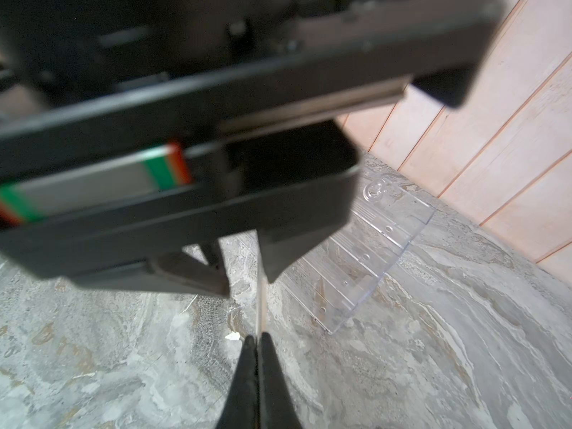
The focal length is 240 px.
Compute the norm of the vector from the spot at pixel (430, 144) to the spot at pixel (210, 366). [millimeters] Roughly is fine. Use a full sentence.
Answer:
Measured point to point, the spot at pixel (430, 144) and the spot at pixel (210, 366) are 448 millimetres apart.
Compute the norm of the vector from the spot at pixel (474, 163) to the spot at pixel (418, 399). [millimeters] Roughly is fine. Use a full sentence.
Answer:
Measured point to point, the spot at pixel (474, 163) and the spot at pixel (418, 399) are 335 millimetres apart.
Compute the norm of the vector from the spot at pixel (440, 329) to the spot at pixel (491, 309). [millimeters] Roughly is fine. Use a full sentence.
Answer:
Measured point to point, the spot at pixel (440, 329) and the spot at pixel (491, 309) are 79 millimetres apart.
